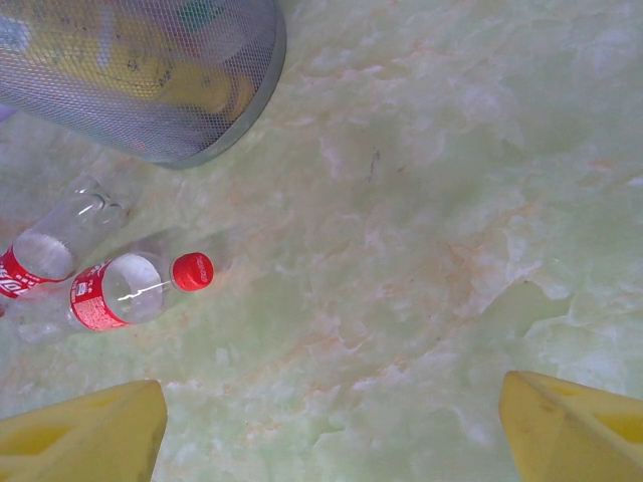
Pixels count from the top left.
I need to know which of the yellow bottle at [152, 70] and the point at [158, 155] is farther from the camera.
the point at [158, 155]
camera to the point at [96, 205] distance pls
0.38 m
Tell me if the point at [477, 129] is nearer to the camera than 0.2 m. (Y/N)
N
The point at [487, 348] — depth?
0.23 m
How far from the camera would you say the point at [220, 231] is?
0.35 m
what is distance of the point at [322, 421] to the camera
0.27 m
What's the distance from my viewpoint to the point at [188, 221]?
0.38 m
What distance is there between the yellow bottle at [152, 70] and the point at [158, 155]?
0.09 m
